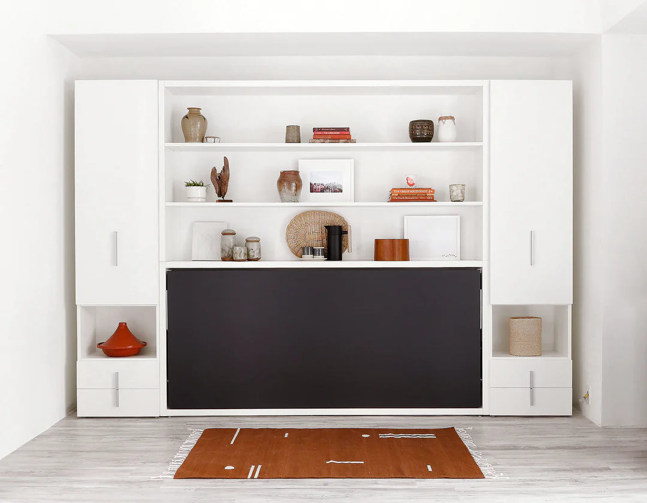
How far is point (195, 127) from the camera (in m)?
3.652
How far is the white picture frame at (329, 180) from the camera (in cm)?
382.8
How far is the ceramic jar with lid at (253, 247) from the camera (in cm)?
369.3
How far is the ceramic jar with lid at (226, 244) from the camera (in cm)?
368.9
